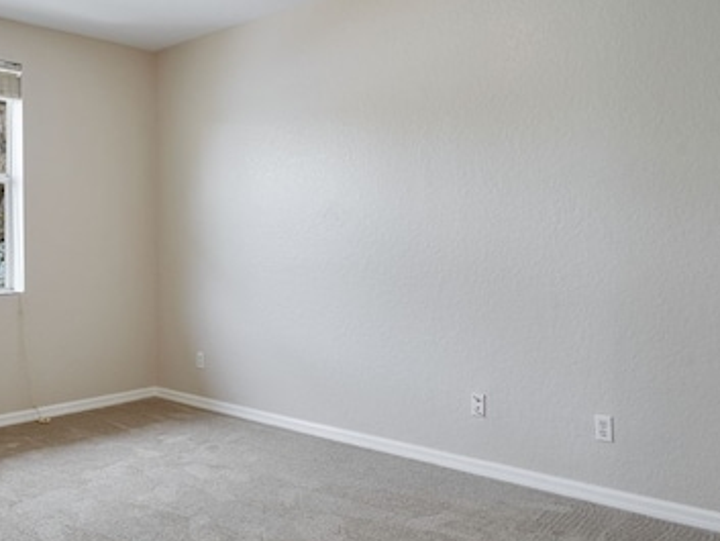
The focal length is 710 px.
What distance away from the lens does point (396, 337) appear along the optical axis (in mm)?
3917

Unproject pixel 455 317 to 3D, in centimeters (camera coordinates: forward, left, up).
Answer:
(370, -47, -23)

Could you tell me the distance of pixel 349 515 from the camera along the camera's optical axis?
9.93 feet

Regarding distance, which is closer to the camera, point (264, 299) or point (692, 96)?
point (692, 96)

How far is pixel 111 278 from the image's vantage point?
486cm

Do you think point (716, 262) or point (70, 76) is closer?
point (716, 262)

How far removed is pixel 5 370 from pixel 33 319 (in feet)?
1.20

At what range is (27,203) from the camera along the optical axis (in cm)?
432

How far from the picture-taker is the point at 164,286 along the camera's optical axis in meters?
5.13

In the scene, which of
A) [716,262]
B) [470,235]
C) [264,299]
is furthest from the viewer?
[264,299]

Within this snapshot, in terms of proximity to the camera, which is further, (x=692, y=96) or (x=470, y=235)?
(x=470, y=235)

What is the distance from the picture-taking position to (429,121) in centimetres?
374

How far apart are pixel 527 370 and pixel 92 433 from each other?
2.51 m

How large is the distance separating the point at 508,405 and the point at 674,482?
0.74 metres

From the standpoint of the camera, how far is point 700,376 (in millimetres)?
3041

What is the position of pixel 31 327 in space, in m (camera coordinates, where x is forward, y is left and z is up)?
(4.38, 2.14, -0.38)

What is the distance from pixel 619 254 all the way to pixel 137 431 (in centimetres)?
283

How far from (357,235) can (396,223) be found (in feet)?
0.89

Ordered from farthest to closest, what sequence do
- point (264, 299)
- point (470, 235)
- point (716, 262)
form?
1. point (264, 299)
2. point (470, 235)
3. point (716, 262)

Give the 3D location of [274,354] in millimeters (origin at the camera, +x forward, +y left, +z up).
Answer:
(4491, 557, -529)

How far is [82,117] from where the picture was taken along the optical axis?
4.63 meters

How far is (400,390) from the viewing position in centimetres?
391

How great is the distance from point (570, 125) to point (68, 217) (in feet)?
10.5
